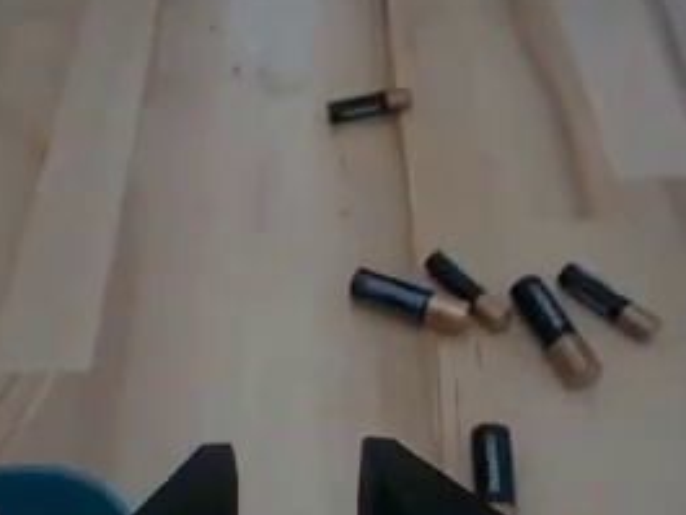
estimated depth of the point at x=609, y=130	44 cm.
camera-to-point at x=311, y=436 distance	32 cm.
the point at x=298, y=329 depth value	36 cm.
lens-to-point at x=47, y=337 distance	35 cm.
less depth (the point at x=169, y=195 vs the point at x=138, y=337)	The point at x=138, y=337.
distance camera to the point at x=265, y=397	33 cm.
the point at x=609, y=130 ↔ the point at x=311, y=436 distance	22 cm.
